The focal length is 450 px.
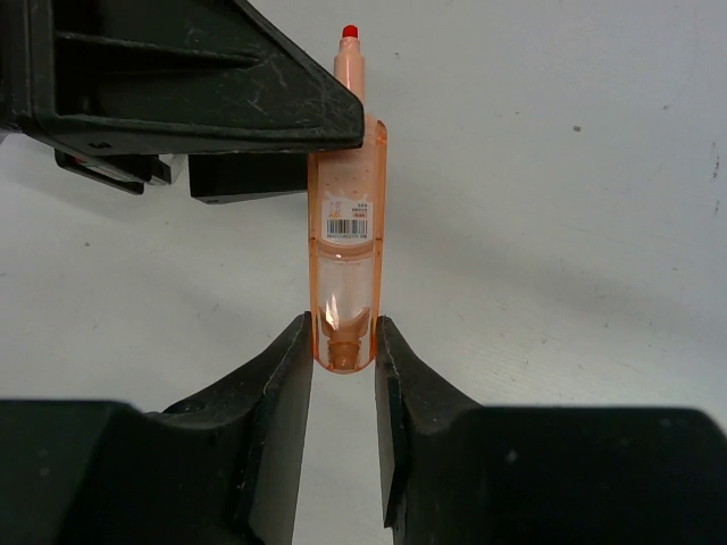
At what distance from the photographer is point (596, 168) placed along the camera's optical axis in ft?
1.251

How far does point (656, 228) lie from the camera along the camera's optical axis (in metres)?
0.352

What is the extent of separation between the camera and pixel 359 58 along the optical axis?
0.148 meters

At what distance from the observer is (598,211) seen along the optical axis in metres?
0.369

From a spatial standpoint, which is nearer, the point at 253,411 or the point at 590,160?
the point at 253,411

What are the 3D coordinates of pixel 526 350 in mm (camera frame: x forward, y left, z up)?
(347, -127, -56)

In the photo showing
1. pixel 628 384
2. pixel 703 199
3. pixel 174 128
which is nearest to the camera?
pixel 174 128

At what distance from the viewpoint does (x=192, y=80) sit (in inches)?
4.90

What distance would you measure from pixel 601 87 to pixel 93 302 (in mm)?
553

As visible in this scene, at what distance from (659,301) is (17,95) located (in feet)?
1.274

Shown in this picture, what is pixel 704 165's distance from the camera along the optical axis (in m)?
0.359

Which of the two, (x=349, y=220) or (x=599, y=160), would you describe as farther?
(x=599, y=160)

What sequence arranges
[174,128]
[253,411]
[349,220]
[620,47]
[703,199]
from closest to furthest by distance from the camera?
[253,411] → [174,128] → [349,220] → [703,199] → [620,47]

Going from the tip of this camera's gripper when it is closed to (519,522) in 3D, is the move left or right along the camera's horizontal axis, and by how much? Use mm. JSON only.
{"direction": "right", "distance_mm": 17}

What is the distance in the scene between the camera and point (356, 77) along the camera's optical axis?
5.77 inches

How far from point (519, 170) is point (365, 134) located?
29.6 centimetres

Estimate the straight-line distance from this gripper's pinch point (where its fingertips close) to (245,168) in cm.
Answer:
8.6

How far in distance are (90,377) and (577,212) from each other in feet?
1.598

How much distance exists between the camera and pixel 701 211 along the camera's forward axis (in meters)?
0.347

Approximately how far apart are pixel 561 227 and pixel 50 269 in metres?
0.547

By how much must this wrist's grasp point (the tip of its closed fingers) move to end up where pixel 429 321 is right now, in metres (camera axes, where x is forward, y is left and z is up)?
(0.225, -0.062, -0.019)

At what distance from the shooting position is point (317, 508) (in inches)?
13.67

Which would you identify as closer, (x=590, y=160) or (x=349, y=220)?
(x=349, y=220)

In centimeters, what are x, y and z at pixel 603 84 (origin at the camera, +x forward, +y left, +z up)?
(40.6, -22.1, 18.0)

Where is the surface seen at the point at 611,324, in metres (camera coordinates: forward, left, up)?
(0.337, -0.189, -0.034)

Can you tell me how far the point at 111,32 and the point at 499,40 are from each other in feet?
1.416

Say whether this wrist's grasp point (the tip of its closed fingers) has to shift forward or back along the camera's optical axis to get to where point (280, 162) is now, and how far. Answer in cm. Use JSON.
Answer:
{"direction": "forward", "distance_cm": 3.7}
